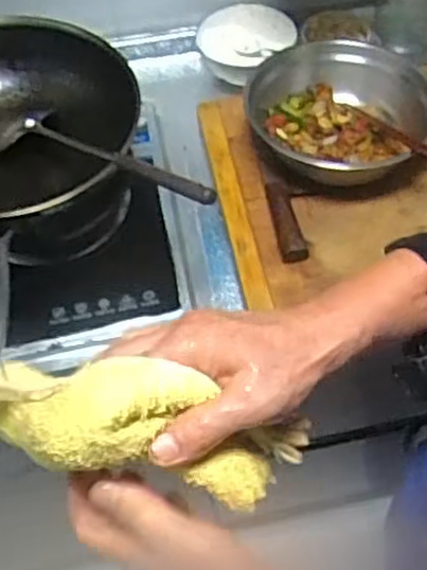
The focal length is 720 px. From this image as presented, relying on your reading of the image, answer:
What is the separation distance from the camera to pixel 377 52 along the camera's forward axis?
3.036ft

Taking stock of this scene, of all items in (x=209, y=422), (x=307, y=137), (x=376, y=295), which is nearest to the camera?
(x=209, y=422)

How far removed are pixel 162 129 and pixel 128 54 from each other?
0.152 m

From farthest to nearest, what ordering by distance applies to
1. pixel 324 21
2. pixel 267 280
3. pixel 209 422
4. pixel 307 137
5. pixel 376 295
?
pixel 324 21, pixel 307 137, pixel 267 280, pixel 376 295, pixel 209 422

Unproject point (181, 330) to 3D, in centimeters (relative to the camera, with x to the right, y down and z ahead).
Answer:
(-1.8, 2.6, 41.3)

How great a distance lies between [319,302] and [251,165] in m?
0.552

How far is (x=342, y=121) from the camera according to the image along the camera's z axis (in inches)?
37.41

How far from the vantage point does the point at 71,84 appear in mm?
974

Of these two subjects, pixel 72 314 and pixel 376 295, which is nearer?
pixel 376 295

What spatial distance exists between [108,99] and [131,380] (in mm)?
642

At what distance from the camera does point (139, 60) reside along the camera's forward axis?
3.674 feet

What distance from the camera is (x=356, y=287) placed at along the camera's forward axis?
1.455ft

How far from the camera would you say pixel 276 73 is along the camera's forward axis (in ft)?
3.135

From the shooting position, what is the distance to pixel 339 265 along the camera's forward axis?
84.4 cm

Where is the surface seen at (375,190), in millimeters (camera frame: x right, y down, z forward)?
(207, -121, 902)

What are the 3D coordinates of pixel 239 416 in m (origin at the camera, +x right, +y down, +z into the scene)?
(0.015, 0.071, 0.388)

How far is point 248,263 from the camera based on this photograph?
0.870 m

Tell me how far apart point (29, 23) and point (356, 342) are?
2.418 ft

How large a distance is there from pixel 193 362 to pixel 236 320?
0.116ft

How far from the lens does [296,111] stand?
3.167 feet

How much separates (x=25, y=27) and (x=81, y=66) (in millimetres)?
86

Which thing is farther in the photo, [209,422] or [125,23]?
[125,23]

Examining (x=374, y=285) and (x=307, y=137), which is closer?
(x=374, y=285)
